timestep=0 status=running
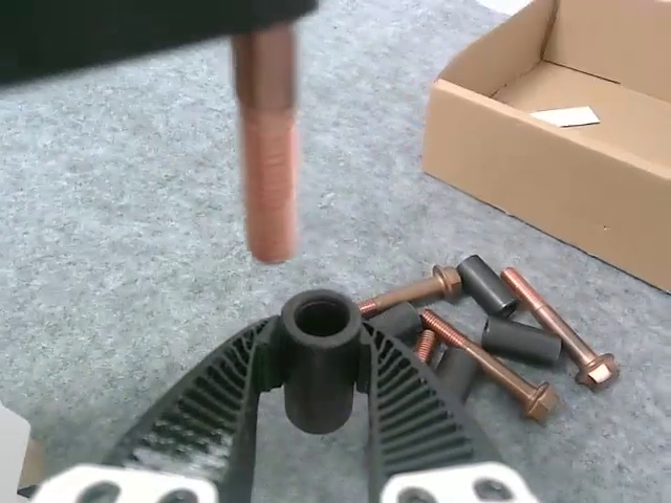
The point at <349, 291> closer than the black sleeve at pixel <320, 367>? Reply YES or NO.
NO
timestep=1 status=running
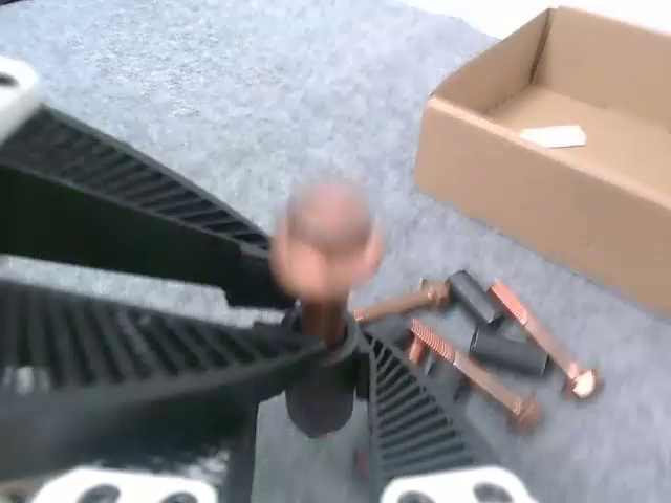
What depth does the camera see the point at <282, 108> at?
Looks like 38.7 centimeters.
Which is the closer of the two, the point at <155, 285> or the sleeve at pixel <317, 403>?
The sleeve at pixel <317, 403>, it seems.
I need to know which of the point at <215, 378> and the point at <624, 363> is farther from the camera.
The point at <624, 363>, by depth.
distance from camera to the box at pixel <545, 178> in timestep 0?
Approximately 26.1 centimeters.
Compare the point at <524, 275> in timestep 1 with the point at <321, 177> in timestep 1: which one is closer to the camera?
The point at <524, 275> in timestep 1 is the nearer one.
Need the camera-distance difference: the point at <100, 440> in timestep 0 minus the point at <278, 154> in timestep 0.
It's 12.5 centimeters deeper.
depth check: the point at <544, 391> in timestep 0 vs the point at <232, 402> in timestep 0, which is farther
I'd go with the point at <544, 391> in timestep 0.
